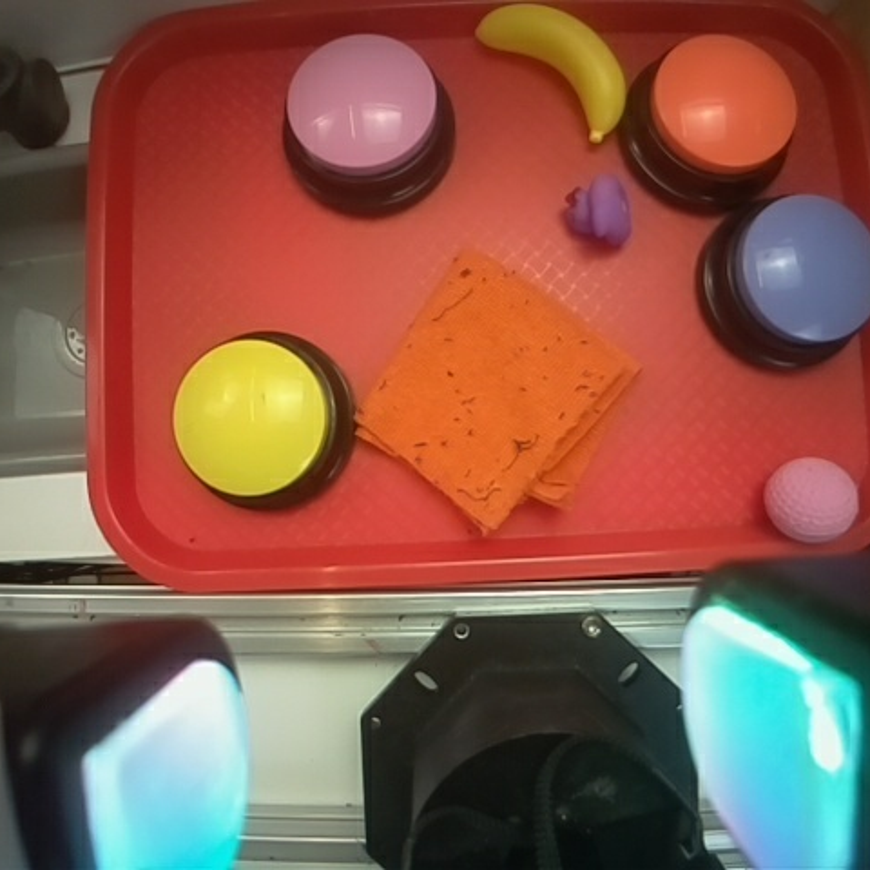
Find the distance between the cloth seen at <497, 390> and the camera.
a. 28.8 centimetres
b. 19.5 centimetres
a.
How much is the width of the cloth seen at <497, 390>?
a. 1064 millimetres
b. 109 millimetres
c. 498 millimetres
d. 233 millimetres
b.
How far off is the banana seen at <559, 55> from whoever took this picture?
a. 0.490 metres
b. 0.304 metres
b.
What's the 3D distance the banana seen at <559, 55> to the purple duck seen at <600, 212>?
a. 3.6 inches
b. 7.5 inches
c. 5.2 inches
a.
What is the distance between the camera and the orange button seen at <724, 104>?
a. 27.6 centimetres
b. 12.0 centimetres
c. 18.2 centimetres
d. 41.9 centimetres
a.
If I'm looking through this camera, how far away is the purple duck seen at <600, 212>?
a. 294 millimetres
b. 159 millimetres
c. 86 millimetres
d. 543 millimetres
a.
